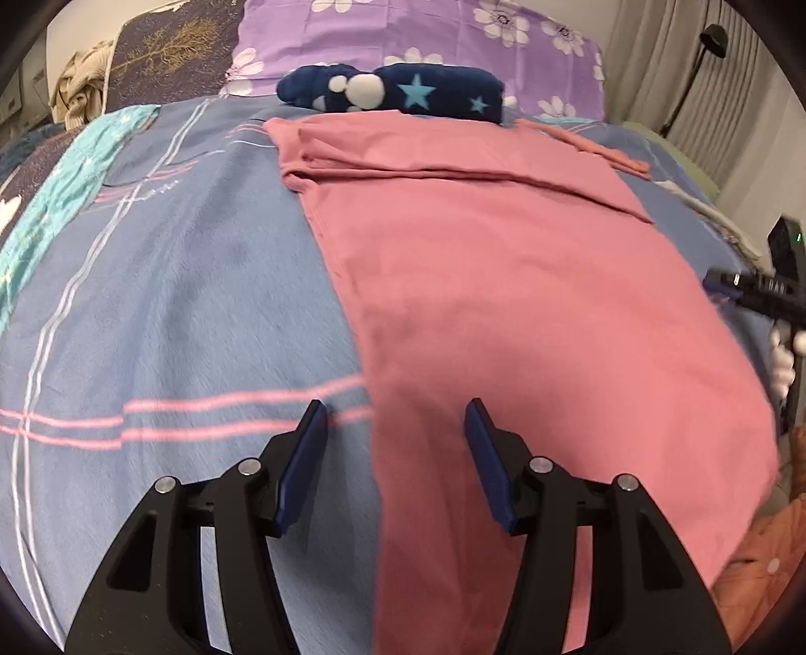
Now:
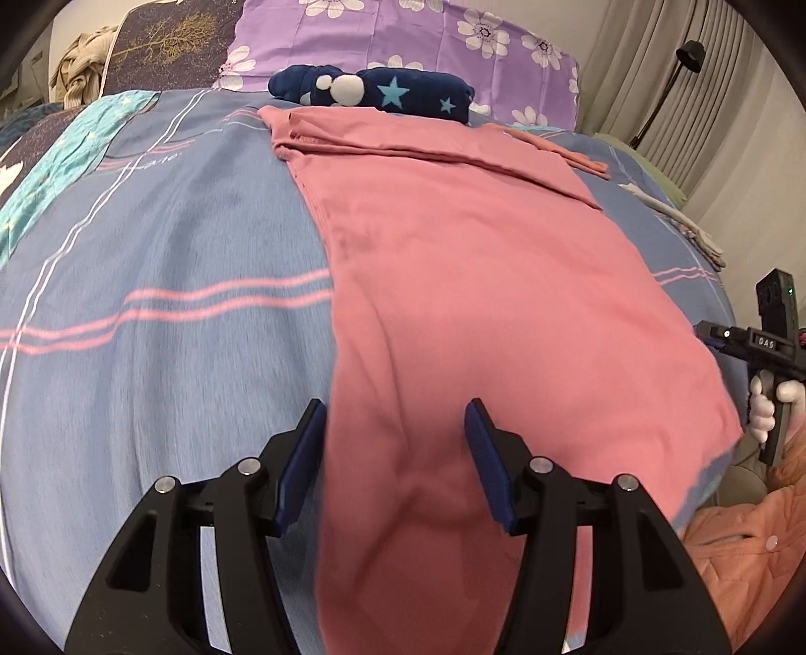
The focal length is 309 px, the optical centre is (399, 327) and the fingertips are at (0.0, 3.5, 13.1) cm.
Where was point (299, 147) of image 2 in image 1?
[313, 175]
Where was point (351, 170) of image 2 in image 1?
[377, 202]
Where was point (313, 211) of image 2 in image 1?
[333, 273]
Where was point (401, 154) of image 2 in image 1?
[436, 175]
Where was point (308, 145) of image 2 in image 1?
[323, 170]
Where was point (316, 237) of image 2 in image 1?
[338, 312]
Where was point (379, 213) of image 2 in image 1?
[414, 265]
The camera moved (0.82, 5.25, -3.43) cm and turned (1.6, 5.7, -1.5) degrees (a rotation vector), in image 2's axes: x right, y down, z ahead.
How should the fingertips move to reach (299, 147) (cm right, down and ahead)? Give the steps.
Match in image 1: (313, 175)
Lens distortion: too large to triangulate
Depth by eye ≈ 24.5 cm
Right of the camera ≈ -9.4 cm
Down from the camera ≈ -16.9 cm
Offset = (right, down, depth) - fingertips = (-9.4, -16.9, 24.5) - (0.0, 3.5, 13.1) = (-9.4, -20.4, 11.4) cm
Between the fingers? no
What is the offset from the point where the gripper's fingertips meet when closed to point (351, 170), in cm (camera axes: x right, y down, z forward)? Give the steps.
Match in image 1: (377, 202)
Lens distortion: too large to triangulate
Depth by eye ≈ 24.2 cm
Right of the camera ≈ -4.2 cm
Down from the camera ≈ -13.6 cm
Offset = (right, down, depth) - fingertips = (-4.2, -13.6, 24.2) - (0.0, 3.5, 13.1) = (-4.2, -17.1, 11.1) cm
Between the fingers? no
